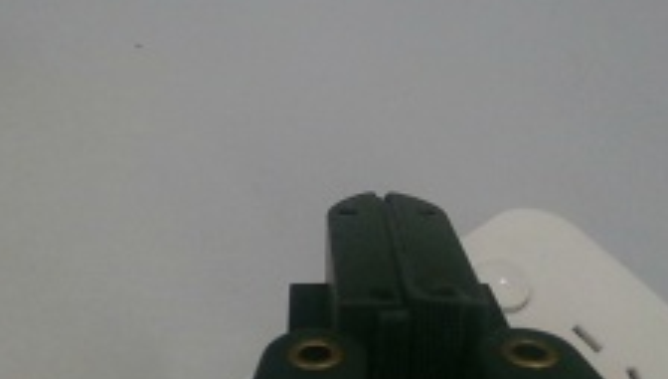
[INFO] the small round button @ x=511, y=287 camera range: 16 centimeters
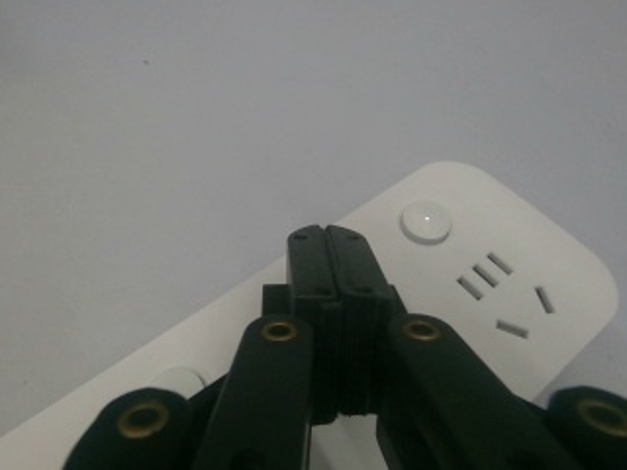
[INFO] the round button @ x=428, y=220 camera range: 13 centimeters
